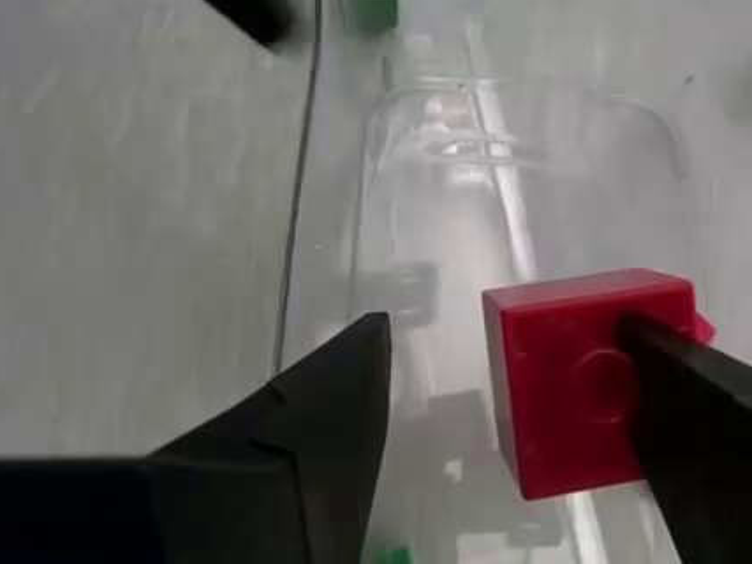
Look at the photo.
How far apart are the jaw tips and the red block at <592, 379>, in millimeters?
22 millimeters
